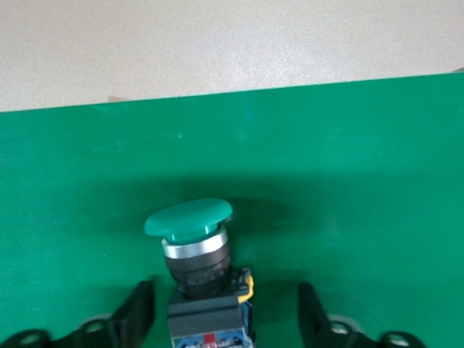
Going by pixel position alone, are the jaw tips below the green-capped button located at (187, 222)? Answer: yes
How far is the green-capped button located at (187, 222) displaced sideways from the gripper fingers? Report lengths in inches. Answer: left: 0.6 inches
